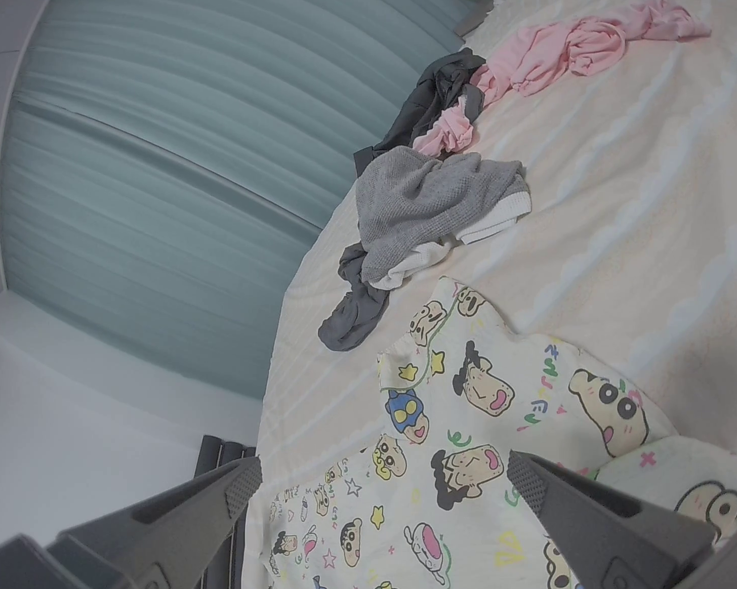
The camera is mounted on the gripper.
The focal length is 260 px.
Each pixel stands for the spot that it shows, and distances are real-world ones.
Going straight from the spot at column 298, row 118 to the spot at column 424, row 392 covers 56 inches.
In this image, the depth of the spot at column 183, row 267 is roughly 58 inches.
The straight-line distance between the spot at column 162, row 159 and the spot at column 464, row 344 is 67 inches.
